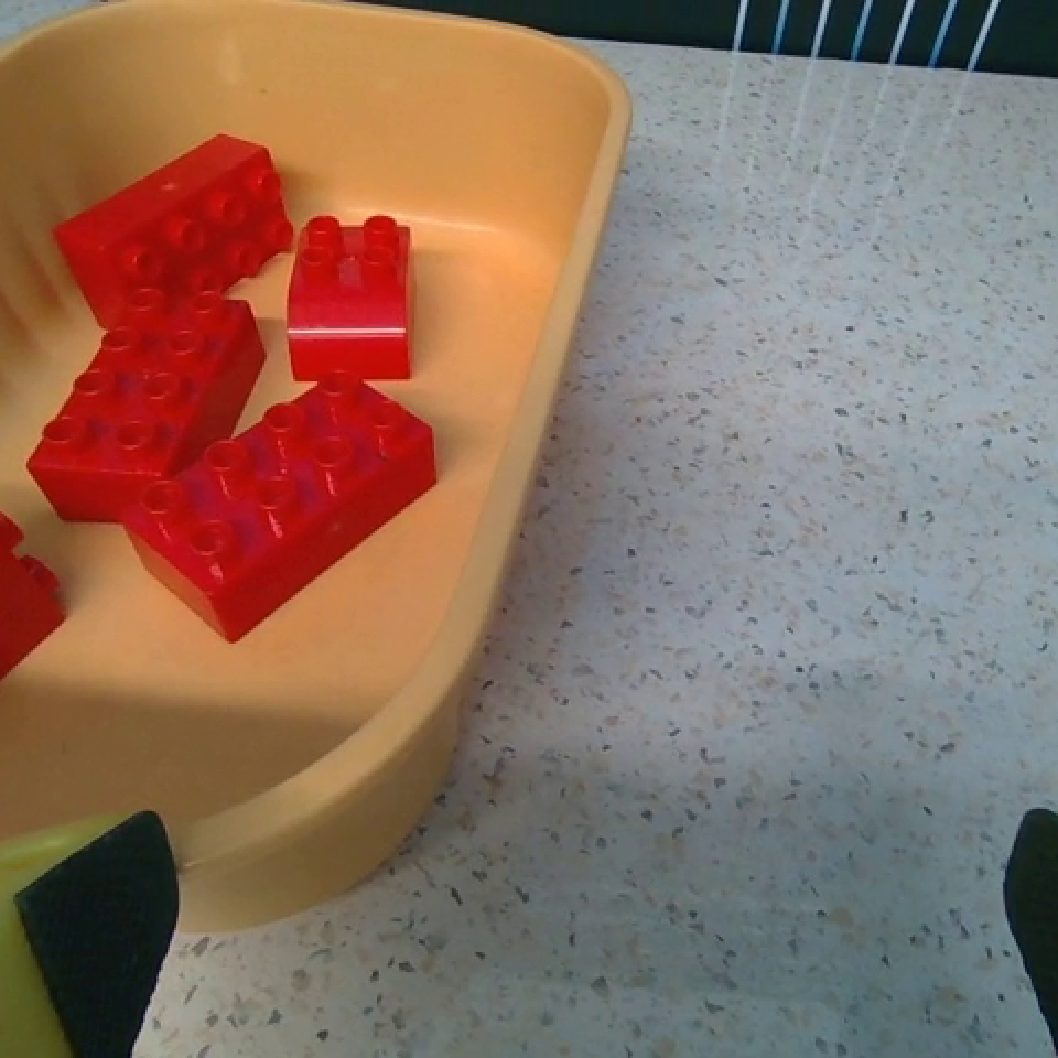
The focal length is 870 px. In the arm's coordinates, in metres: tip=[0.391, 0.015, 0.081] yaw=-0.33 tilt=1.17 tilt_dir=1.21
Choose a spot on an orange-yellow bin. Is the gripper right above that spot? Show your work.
Orange-yellow bin: at (292, 748)
Spot straight below the gripper: (562, 1008)
Gap right in the picture ≈ -0.054 m
Gap up in the picture ≈ 0.045 m
Picture right, in the arm's axes = (cos(yaw), sin(yaw)) = (cos(-0.33), sin(-0.33)) = (0.946, -0.324)
Picture up, in the arm's axes = (-sin(yaw), cos(yaw)) = (0.324, 0.946)
Move = gap right · picture right + gap up · picture up = -0.054 · (0.946, -0.324) + 0.045 · (0.324, 0.946) = (-0.037, 0.060) m
Goal = tip + move = (0.391, 0.015) + (-0.037, 0.060) = (0.354, 0.075) m
Length of the move = √((-0.037)² + 0.060²) = 0.070 m
Lined up (within 0.02 m)? 0.070 ≥ 0.02, so no
